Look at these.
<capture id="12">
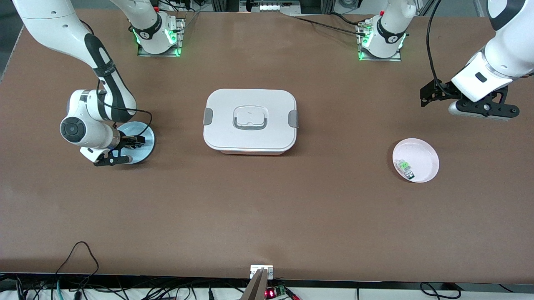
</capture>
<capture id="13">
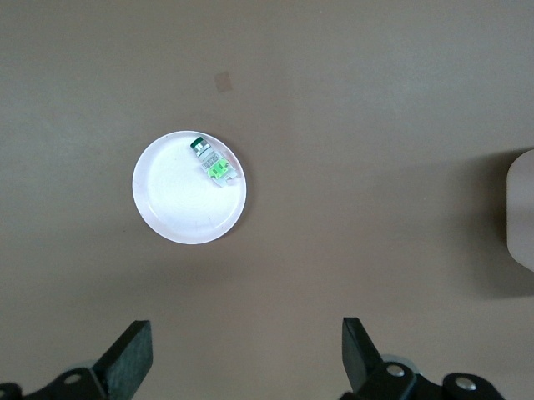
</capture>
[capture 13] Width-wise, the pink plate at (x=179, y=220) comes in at 19 cm.
